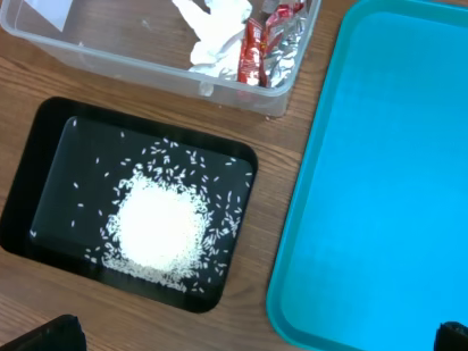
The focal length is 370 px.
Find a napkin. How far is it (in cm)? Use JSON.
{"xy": [215, 28], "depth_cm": 41.0}
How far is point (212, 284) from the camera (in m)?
0.42
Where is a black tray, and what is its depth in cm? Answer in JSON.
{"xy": [33, 193], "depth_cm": 44.3}
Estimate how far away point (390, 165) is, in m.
0.42
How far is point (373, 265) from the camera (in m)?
0.41
